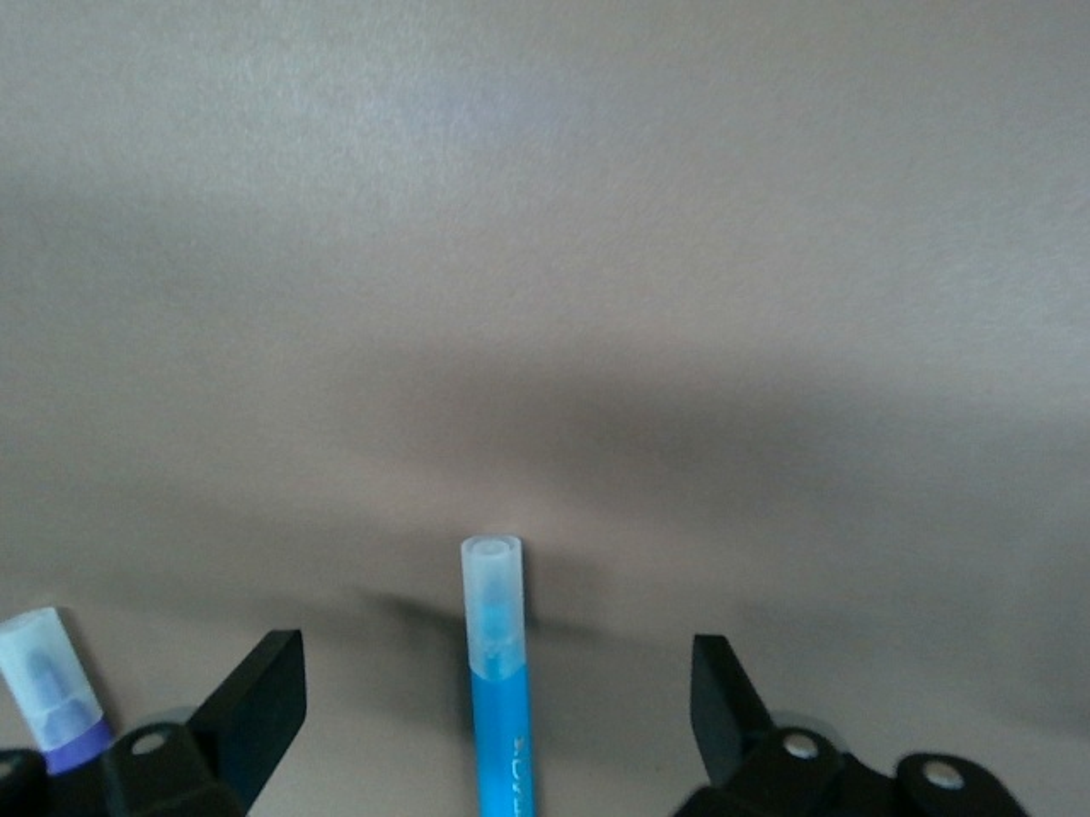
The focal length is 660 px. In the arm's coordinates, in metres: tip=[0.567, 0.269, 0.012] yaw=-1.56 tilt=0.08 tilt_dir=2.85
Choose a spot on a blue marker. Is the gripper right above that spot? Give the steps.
Blue marker: at (494, 679)
Where the gripper would land: (508, 629)
Error right in the picture ≈ -0.004 m
Error up in the picture ≈ -0.015 m
Picture right, in the arm's axes = (cos(yaw), sin(yaw)) = (cos(-1.56), sin(-1.56)) = (0.011, -1.000)
Picture up, in the arm's axes = (-sin(yaw), cos(yaw)) = (1.000, 0.011)
Move = error right · picture right + error up · picture up = -0.004 · (0.011, -1.000) + (-0.015) · (1.000, 0.011) = (-0.015, 0.004) m
Goal = tip + move = (0.567, 0.269) + (-0.015, 0.004) = (0.552, 0.273) m
Length of the move = √((-0.015)² + 0.004²) = 0.016 m
Lined up (within 0.02 m)? 0.016 < 0.02, so yes
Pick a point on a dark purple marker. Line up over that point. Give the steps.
Dark purple marker: at (46, 690)
Where the gripper would land: (508, 629)
Error right in the picture ≈ -0.127 m
Error up in the picture ≈ -0.018 m
Picture right, in the arm's axes = (cos(yaw), sin(yaw)) = (cos(-1.56), sin(-1.56)) = (0.011, -1.000)
Picture up, in the arm's axes = (-sin(yaw), cos(yaw)) = (1.000, 0.011)
Move = error right · picture right + error up · picture up = -0.127 · (0.011, -1.000) + (-0.018) · (1.000, 0.011) = (-0.019, 0.127) m
Goal = tip + move = (0.567, 0.269) + (-0.019, 0.127) = (0.548, 0.396) m
Length of the move = √((-0.019)² + 0.127²) = 0.128 m
Already lined up (within 0.02 m)? 0.128 ≥ 0.02, so no
